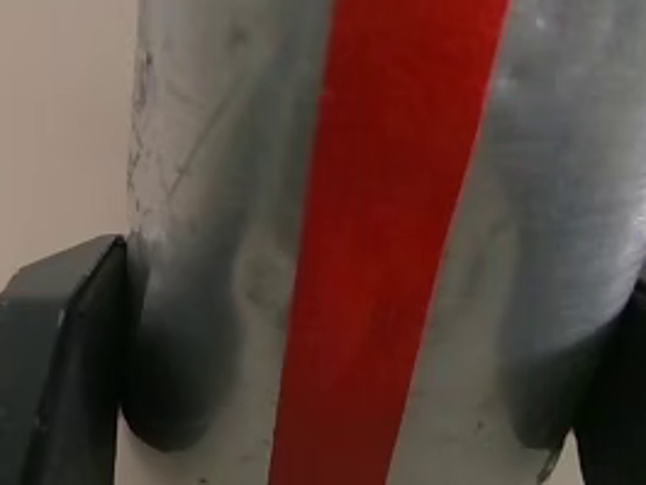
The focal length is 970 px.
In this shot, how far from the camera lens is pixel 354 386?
7.5 cm

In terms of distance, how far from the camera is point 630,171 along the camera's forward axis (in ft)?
0.226

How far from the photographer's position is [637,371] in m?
0.081

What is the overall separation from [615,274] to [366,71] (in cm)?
2.8

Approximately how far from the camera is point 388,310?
7.1cm

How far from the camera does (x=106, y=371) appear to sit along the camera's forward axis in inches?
3.39

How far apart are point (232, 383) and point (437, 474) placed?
0.020 m

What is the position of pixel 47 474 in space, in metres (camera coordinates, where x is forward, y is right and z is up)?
(0.063, -0.018, -0.016)

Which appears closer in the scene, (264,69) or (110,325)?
(264,69)

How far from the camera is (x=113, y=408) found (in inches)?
3.55

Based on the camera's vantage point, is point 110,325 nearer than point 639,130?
No

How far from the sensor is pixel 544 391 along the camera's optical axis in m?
0.082

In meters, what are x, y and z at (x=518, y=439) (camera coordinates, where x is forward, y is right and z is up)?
(0.085, 0.017, -0.017)

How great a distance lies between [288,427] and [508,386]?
18 mm

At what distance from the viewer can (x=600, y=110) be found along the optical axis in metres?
0.065

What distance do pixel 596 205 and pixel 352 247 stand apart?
0.69 inches

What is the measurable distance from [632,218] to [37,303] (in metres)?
0.047

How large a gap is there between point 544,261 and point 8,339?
0.133 ft

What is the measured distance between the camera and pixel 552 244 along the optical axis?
0.070 m

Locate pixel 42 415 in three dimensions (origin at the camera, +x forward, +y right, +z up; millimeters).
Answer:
(65, -19, -12)
